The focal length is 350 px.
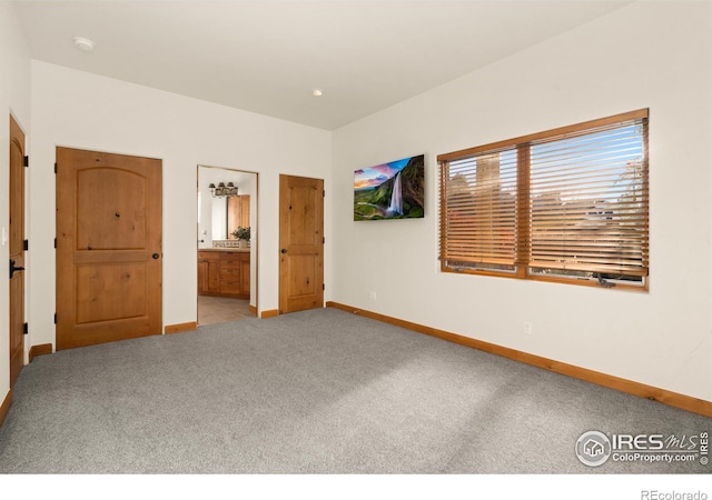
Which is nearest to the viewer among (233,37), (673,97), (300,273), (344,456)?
(344,456)

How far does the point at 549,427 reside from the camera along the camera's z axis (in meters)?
2.15

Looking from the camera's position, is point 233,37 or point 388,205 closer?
point 233,37

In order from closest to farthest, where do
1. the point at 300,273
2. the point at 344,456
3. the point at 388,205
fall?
the point at 344,456 → the point at 388,205 → the point at 300,273

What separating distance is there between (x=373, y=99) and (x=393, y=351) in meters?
3.11

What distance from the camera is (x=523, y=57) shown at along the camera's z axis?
3.27 m

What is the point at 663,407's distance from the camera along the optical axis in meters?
2.41

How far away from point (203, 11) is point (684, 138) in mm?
3624

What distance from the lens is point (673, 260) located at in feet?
8.00

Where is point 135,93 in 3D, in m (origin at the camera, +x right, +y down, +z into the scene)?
(-2.54, -1.80, 3.99)

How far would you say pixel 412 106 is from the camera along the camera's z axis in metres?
4.39

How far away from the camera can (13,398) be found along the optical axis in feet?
8.24

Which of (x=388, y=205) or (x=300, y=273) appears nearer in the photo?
(x=388, y=205)

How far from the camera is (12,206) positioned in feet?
9.05

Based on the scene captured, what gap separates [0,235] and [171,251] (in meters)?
2.07

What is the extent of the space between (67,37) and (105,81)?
0.78m

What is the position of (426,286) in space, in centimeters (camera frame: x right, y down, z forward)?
(86, 44, 423)

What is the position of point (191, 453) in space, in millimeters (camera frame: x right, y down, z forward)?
(-880, 1095, 1865)

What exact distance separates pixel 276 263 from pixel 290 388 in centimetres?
276

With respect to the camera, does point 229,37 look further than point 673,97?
Yes

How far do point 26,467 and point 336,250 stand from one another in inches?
171

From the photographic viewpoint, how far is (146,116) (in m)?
4.07

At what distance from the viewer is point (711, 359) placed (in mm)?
2297
